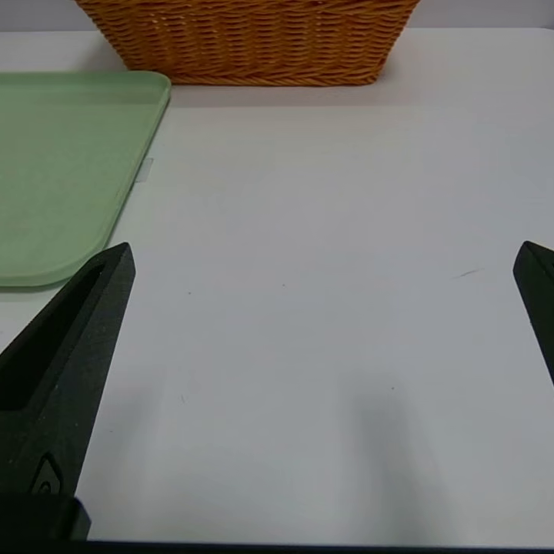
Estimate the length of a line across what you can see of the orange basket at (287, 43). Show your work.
True size ≈ 23.8 cm
Opposite edges: (111, 43), (393, 43)
Apparent size = 393 − 111 = 282 px
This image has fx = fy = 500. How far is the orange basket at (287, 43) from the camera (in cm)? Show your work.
Distance from the camera = focal length × true size ÷ apparent size = 500 × 23.8 ÷ 282 = 42.2 cm
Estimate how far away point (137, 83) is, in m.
0.443
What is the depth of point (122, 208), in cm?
31.5
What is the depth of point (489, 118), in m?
0.404
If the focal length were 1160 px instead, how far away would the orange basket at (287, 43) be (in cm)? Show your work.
Distance from the camera = focal length × true size ÷ apparent size = 1160 × 23.8 ÷ 282 = 97.9 cm
